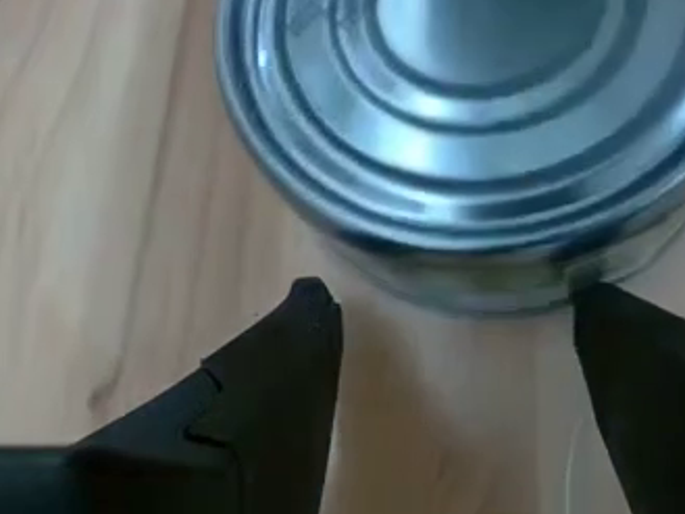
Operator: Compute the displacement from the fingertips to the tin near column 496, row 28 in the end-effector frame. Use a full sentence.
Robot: You'd move 0.3 cm to the right, 4.6 cm up and 0.3 cm back.
